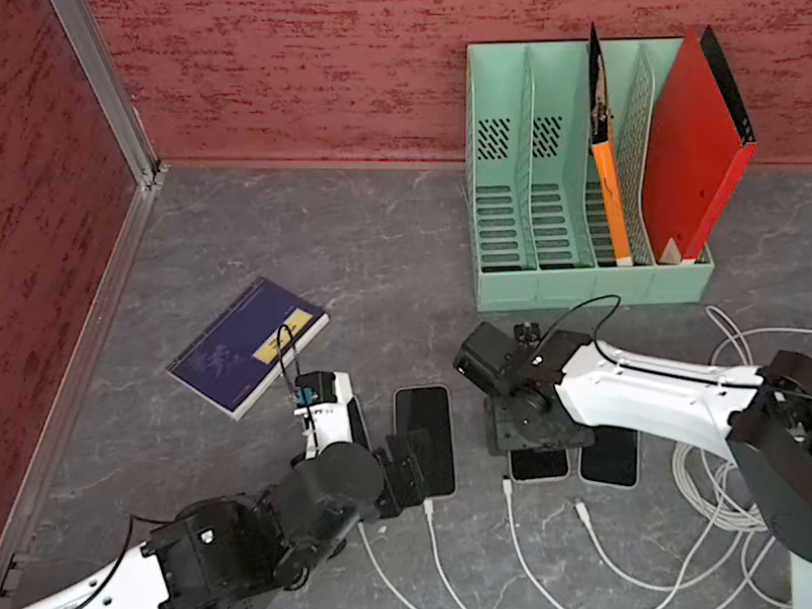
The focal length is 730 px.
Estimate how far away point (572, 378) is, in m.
0.638
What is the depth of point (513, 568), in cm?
83.2
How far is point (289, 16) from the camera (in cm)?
104.7
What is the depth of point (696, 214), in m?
0.932
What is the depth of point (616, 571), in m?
0.824
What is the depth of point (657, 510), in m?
0.878
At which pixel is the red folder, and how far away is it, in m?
(691, 140), 0.997 m
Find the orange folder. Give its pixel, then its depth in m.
(598, 95), 0.900 m
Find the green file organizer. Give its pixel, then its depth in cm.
(540, 226), 115.4 cm
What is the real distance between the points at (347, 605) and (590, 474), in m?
0.323
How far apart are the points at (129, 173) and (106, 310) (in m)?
0.264
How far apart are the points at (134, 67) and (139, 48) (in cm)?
4.1
